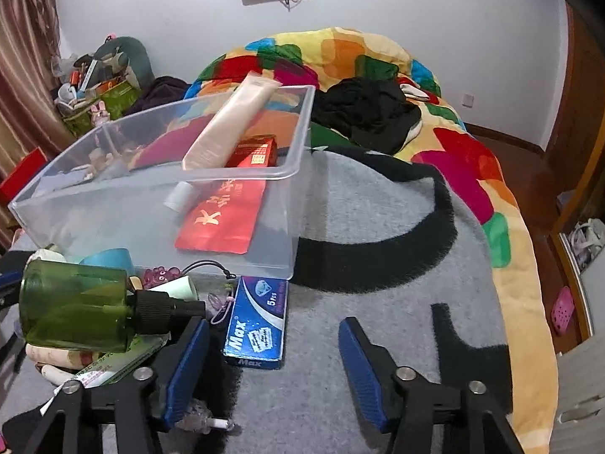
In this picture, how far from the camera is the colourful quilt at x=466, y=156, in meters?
approximately 0.386 m
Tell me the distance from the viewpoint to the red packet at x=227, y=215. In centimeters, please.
approximately 11.8 cm
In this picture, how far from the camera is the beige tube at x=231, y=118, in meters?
approximately 0.170 m
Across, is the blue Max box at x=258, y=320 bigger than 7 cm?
no
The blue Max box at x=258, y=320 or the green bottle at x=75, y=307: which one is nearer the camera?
the green bottle
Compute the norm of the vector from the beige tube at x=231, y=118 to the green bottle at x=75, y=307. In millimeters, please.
approximately 158 mm
